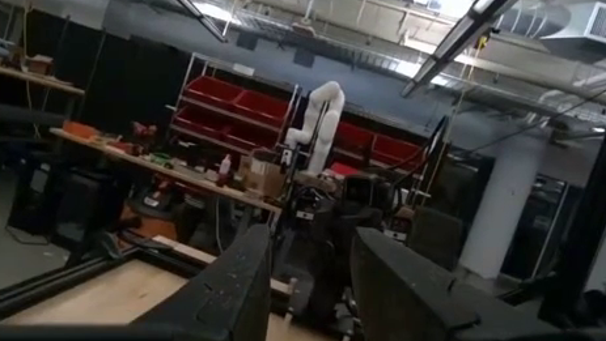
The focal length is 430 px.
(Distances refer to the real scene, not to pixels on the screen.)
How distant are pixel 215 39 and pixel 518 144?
12.118 feet

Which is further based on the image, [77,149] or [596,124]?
[596,124]

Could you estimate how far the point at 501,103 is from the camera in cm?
484.8

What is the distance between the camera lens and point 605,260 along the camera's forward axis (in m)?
4.467

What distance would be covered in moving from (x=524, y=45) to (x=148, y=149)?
3.608 m

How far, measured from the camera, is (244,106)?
388.7cm

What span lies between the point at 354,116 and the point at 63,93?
9.383 feet

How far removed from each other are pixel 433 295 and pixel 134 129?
10.906ft

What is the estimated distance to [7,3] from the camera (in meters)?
4.447

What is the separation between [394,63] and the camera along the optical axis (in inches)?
192.68

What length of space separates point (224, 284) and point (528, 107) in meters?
5.399

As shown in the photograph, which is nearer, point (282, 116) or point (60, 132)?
point (60, 132)

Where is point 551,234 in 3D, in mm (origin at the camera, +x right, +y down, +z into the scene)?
(2677, 693, 4720)

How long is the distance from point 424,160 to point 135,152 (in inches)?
104.18

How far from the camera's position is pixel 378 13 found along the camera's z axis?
4.571m

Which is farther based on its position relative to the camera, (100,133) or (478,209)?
(478,209)

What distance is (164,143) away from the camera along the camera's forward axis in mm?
3539

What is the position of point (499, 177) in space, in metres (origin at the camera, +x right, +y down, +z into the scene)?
(2.142, 0.072, 4.770)

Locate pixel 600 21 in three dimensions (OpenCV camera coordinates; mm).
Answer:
(2253, -1136, 3345)

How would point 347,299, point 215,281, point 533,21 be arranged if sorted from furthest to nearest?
point 533,21, point 347,299, point 215,281

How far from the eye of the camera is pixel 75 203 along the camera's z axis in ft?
9.129

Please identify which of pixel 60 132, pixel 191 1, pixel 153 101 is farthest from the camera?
pixel 191 1

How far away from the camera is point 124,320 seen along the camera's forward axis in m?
0.551
